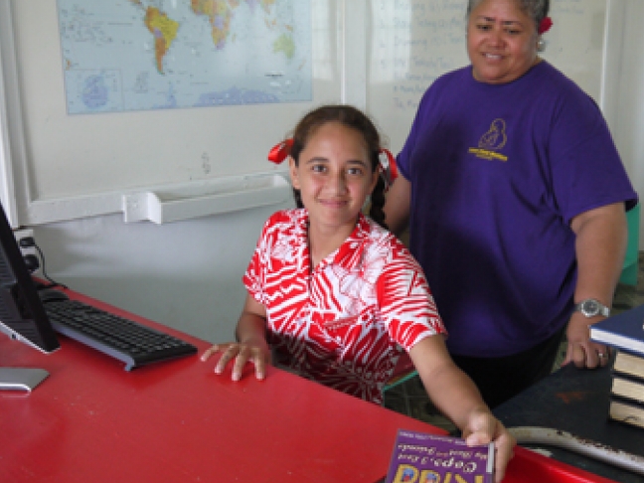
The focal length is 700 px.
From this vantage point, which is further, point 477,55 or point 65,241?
point 65,241

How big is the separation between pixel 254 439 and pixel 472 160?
0.94 m

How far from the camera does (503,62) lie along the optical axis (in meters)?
1.63

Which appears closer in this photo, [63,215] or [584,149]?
[584,149]

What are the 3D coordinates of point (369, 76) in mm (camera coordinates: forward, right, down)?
(3106, 211, -734)

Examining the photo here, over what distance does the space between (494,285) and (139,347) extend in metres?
0.84

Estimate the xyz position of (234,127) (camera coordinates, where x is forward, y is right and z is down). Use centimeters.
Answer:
(268, -33, -43)

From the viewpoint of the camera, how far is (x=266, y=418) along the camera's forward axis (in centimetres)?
109

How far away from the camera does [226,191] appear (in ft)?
8.80

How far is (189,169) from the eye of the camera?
2583mm

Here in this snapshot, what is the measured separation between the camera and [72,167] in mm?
2278

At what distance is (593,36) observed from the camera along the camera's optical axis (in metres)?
4.48

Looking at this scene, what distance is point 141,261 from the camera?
251cm

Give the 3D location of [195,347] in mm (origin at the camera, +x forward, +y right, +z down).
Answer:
(1408, -253, 212)

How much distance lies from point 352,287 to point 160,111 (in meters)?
1.34

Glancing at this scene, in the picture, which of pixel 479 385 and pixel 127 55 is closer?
pixel 479 385

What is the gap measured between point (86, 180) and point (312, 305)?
1.19 meters

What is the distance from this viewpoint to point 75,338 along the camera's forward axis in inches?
57.4

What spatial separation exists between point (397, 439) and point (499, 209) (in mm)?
849

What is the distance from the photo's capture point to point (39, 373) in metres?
1.28

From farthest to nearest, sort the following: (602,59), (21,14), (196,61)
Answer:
(602,59), (196,61), (21,14)

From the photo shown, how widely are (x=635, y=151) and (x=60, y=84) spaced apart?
4.54 meters

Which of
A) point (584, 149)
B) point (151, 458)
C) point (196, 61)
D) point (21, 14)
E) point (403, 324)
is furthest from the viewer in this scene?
point (196, 61)
